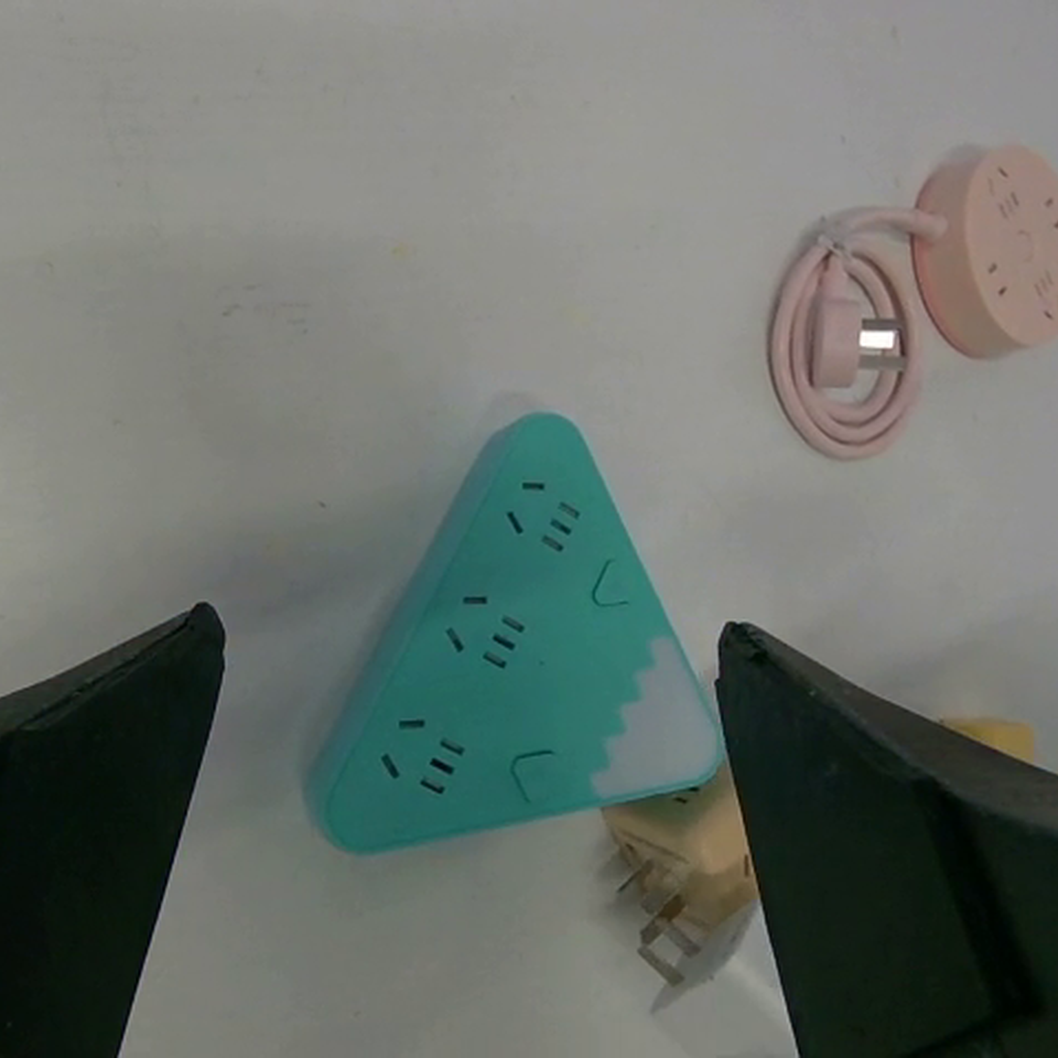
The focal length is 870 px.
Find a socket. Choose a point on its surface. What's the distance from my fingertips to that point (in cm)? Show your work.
Where the fingertips would meet: at (467, 637), depth: about 14.9 cm
Socket: at (527, 688), depth: about 26.9 cm
Ahead = object depth - fingertip depth = 26.9 - 14.9 = 12.0 cm
Right of the fingertips: about 1.4 cm
Down from the fingertips: about 3.0 cm
Straight-line distance = sqrt(ahead^2 + right^2 + down^2) = sqrt(12.0^2 + 1.4^2 + 3.0^2) = 12.4 cm
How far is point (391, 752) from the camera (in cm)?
25.2
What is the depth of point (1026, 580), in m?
0.467
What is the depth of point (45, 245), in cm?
23.9
